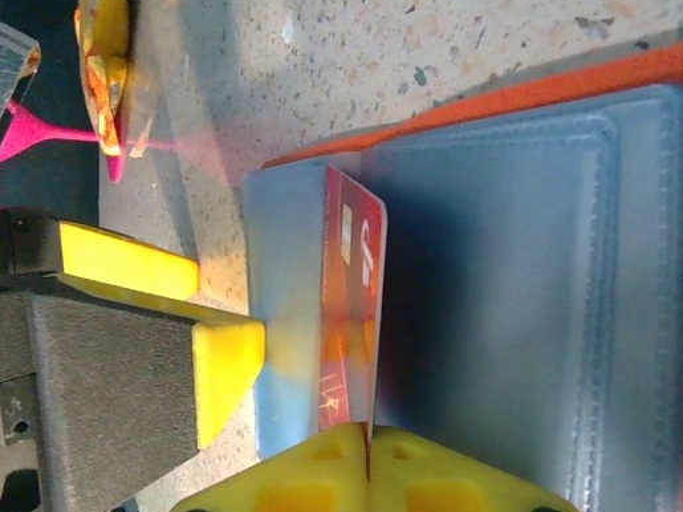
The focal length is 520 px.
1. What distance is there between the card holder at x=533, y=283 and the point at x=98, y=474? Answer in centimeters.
Around 11.0 cm.
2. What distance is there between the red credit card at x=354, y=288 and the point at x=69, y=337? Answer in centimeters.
Around 6.7 cm.
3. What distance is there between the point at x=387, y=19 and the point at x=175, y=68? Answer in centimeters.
Around 20.0 cm.
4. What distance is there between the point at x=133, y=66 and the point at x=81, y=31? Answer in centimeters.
Around 5.7 cm.
